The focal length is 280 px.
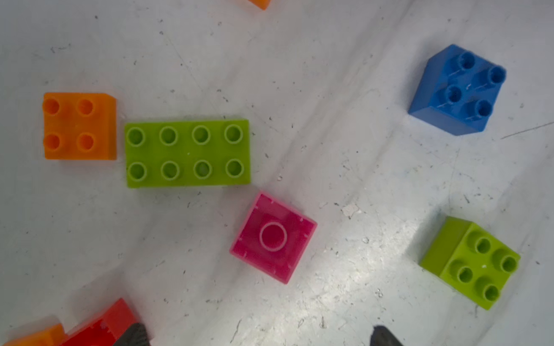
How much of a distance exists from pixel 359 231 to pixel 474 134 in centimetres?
8.1

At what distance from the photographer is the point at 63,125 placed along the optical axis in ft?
0.439

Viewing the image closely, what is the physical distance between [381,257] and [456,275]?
0.112 feet

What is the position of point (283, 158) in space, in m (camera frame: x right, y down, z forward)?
(0.004, -0.007, 0.154)

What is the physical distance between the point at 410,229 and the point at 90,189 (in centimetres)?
17.4

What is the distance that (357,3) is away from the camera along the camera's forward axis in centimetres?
15.6

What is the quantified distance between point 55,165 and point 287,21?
0.463ft

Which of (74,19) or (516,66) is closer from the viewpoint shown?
(74,19)

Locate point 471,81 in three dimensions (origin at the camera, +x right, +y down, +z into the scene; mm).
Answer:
(93, -41, 144)

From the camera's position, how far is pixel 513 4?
6.45 inches

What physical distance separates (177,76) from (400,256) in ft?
0.496

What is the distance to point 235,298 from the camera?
153 mm

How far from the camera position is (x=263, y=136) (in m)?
0.153

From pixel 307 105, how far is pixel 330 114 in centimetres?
1.3

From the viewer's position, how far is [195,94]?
14.9 cm

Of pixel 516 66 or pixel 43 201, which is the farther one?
pixel 516 66

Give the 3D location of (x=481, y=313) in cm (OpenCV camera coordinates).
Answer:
(11.6, 7.5, 16.7)

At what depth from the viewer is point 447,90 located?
0.140 m

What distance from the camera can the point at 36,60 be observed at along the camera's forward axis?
5.53 inches

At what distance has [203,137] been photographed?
139mm

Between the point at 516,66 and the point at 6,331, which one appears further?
the point at 516,66
